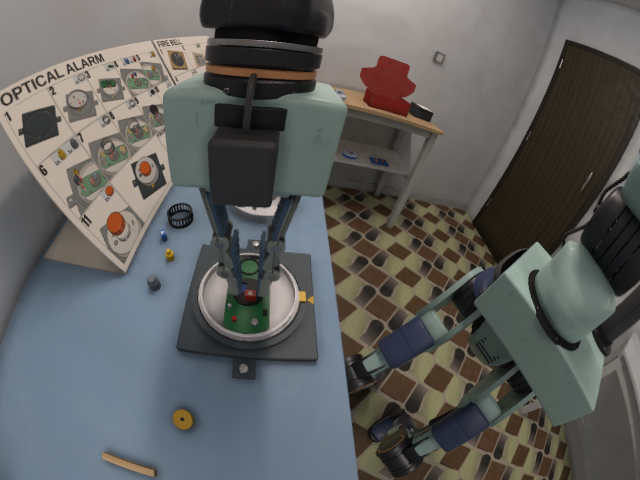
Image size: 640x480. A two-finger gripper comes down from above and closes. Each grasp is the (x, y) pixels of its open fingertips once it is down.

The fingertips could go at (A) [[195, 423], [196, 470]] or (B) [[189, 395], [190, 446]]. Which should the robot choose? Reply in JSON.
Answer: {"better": "B", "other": "finger_hits_object"}

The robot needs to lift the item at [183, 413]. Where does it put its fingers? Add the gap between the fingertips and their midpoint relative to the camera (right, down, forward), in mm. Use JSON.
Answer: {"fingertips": [[184, 439], [187, 401]], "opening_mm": 41, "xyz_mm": [-128, 172, 167]}

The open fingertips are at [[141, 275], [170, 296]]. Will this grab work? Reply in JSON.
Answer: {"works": true}

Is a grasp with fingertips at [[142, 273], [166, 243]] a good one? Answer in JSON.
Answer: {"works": false, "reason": "misses"}

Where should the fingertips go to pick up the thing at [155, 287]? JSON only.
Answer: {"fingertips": [[143, 292], [166, 278]]}

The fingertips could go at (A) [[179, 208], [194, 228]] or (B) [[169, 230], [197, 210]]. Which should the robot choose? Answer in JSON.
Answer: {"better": "B", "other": "blocked"}

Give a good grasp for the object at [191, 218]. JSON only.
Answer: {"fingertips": [[169, 231], [198, 211]]}

